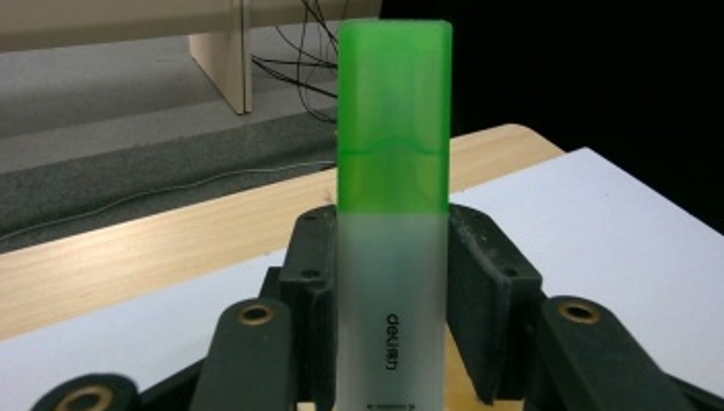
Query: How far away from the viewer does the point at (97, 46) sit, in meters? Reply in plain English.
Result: The point at (97, 46) lies at roughly 2.022 m from the camera.
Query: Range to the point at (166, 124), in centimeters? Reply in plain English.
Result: Relative to the camera, the point at (166, 124) sits at a depth of 163.0 cm.
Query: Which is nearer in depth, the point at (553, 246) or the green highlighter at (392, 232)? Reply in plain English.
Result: Looking at the point at (553, 246) and the green highlighter at (392, 232), the camera sits closer to the green highlighter at (392, 232).
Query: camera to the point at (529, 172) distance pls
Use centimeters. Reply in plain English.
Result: From the viewpoint of this photo, the point at (529, 172) is 47.0 cm away.
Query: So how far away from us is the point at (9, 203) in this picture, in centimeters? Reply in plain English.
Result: The depth of the point at (9, 203) is 124.1 cm.
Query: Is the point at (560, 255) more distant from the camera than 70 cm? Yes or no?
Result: No
